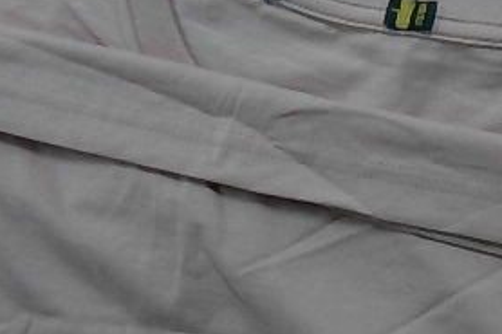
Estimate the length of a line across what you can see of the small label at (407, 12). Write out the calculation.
Real size ≈ 1.6 cm
Edge pixels: (387, 11), (434, 14)
Size in the image = sqrt((434 - 387)^2 + (14 - 11)^2) = 47 px
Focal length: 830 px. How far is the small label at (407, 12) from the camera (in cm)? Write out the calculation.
Distance from the camera = focal length * real size / size in the image = 830 * 1.6 / 47 = 28.3 cm
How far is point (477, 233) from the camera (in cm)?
28.2
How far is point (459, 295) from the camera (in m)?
0.282
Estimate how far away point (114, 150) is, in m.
0.303
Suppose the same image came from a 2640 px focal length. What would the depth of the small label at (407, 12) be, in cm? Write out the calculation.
Distance from the camera = focal length * real size / size in the image = 2640 * 1.6 / 47 = 89.9 cm
